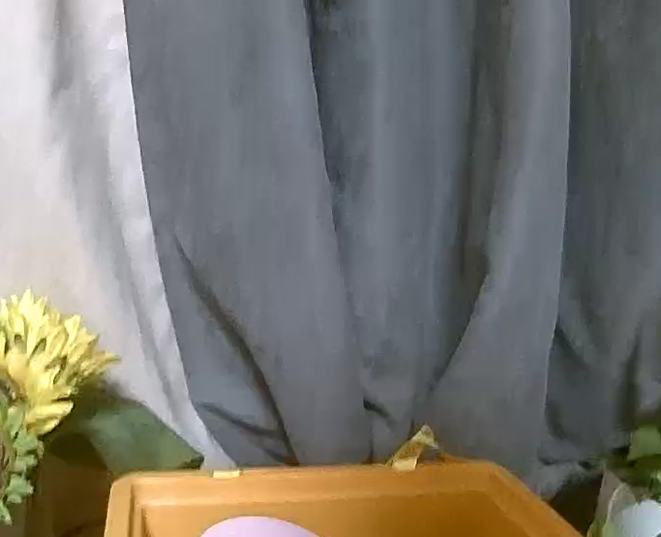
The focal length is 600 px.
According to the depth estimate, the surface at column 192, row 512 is 372mm from the camera.
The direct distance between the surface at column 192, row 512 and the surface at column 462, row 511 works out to 209mm.
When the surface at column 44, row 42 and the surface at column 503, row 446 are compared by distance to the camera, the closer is the surface at column 44, row 42.
